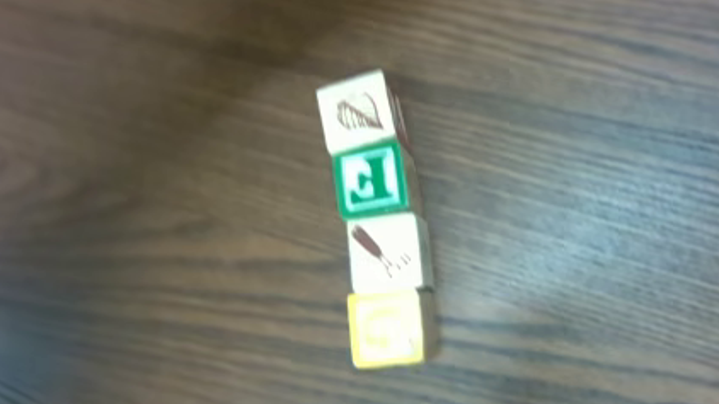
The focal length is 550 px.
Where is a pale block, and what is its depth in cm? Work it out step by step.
Pixel: (387, 237)
Opposite edges: (349, 257), (428, 248)
Span in pixels = sqrt((428 - 349)^2 + (257 - 248)^2) = 80 px
Physical span: about 3.3 cm
Distance = focal length * physical span / span in pixels = 550 * 3.3 / 80 = 22.7 cm
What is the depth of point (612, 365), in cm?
22.9
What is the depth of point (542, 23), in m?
0.246
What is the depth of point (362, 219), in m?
0.228
